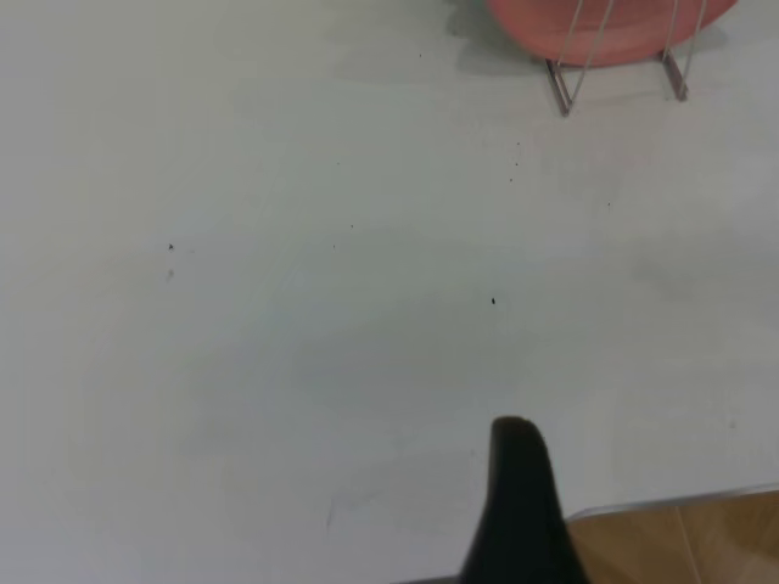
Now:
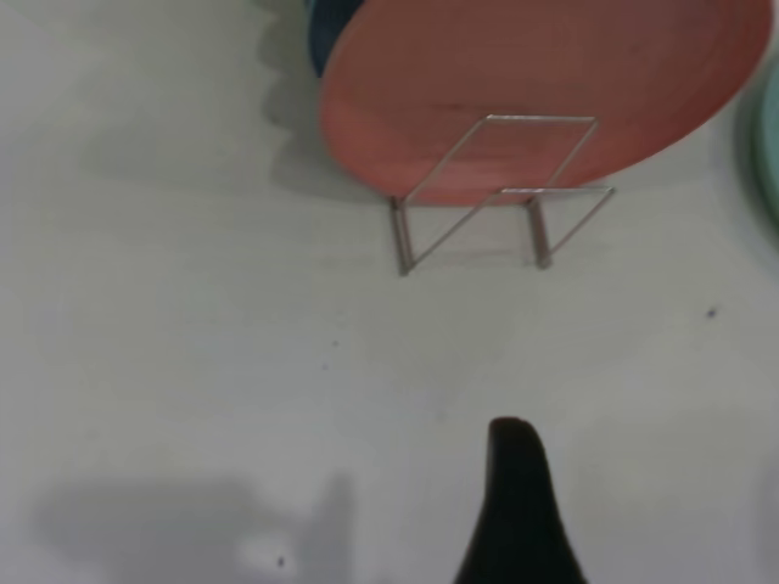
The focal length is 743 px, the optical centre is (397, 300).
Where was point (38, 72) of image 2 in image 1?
[264, 70]
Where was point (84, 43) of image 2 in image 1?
[289, 49]
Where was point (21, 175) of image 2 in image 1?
[262, 128]
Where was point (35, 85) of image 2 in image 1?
[263, 78]
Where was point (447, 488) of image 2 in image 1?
[578, 275]
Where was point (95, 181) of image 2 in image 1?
[307, 125]
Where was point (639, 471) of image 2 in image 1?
[737, 252]
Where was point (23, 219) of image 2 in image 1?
[267, 152]
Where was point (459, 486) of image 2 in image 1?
[588, 273]
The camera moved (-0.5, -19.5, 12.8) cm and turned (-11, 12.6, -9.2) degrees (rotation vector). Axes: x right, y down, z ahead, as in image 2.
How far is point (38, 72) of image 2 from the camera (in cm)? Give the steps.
In image 1: (264, 70)
Lens distortion: small
Corrected for the turn = (264, 70) rotated by (11, -12.6, 9.2) degrees = (124, -156)
Shift in y = -156 − 72 = -228 px
Pixels from centre = -156 − 300 = -456 px
Depth = (focal length × move down − pixels from centre × move ahead) ÷ shift = (743 × (-19.5) − (-456) × 12.8) ÷ (-228) = (-14488.5 − (-5836.8)) ÷ (-228) = -8651.7 ÷ (-228) = 37.9 cm
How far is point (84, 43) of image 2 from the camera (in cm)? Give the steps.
In image 1: (289, 49)
Lens distortion: small
Corrected for the turn = (289, 49) rotated by (11, -12.6, 9.2) degrees = (157, -174)
Shift in y = -174 − 43 = -217 px
Pixels from centre = -174 − 300 = -474 px
Depth = (focal length × move down − pixels from centre × move ahead) ÷ shift = (743 × (-19.5) − (-474) × 12.8) ÷ (-217) = (-14488.5 − (-6067.2)) ÷ (-217) = -8421.3 ÷ (-217) = 38.8 cm
